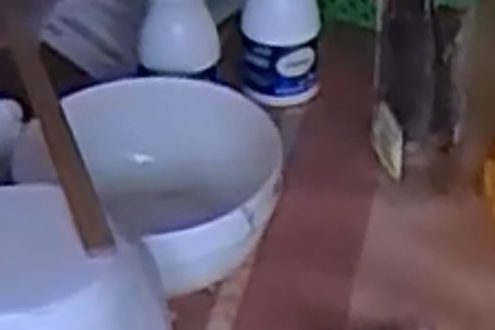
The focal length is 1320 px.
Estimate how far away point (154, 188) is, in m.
0.667
